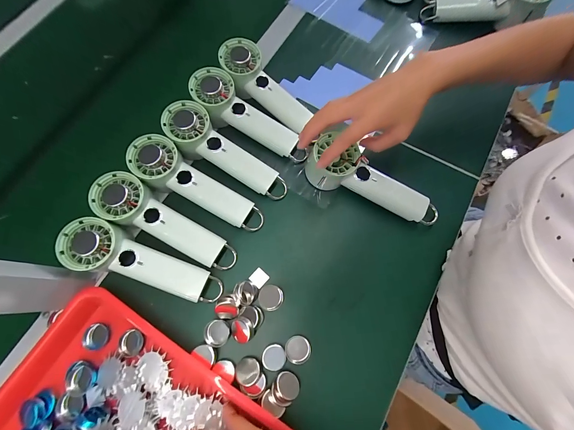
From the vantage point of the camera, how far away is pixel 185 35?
88.9 cm

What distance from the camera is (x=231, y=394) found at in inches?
11.65

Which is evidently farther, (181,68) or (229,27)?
(181,68)

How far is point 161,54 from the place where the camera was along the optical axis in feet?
3.369

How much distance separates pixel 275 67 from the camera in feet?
1.664

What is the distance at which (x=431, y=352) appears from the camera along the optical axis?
0.374m

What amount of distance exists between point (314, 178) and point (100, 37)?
1.250 metres

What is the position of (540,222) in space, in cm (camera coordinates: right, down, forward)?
(19.5, 0.6, 20.2)

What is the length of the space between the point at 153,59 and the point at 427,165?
115.4cm

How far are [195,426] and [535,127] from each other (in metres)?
1.423

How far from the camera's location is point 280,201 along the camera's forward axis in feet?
1.273

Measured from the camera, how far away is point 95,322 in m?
0.336

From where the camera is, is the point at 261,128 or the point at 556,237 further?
the point at 261,128

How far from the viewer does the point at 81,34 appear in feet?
3.508

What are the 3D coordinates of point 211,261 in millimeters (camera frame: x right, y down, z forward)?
(-99, 61, 346)

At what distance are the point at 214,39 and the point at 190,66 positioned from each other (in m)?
0.226

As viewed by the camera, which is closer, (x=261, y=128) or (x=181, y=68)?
(x=261, y=128)

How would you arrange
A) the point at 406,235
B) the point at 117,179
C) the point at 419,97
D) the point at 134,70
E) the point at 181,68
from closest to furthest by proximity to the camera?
the point at 419,97
the point at 117,179
the point at 406,235
the point at 181,68
the point at 134,70

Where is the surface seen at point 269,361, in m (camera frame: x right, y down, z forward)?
(-0.021, 0.180, 0.320)

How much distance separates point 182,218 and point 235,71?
0.782ft

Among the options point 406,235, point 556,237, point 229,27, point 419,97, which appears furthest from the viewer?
point 229,27

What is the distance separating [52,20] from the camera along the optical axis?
102.1cm

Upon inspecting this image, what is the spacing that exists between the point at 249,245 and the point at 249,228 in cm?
2.5
